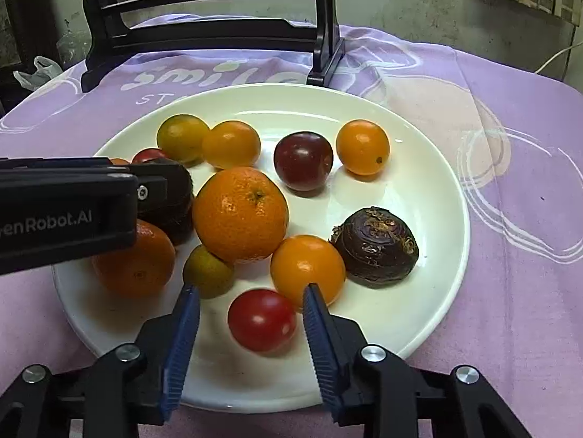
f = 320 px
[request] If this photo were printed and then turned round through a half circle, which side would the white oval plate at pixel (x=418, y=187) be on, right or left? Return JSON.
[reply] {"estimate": "left"}
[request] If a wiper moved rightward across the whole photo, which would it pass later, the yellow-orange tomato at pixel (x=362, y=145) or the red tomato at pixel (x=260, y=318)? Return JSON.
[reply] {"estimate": "the yellow-orange tomato"}
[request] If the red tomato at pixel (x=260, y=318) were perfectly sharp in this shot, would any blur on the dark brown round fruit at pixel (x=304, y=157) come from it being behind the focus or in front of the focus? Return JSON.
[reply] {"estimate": "behind the focus"}
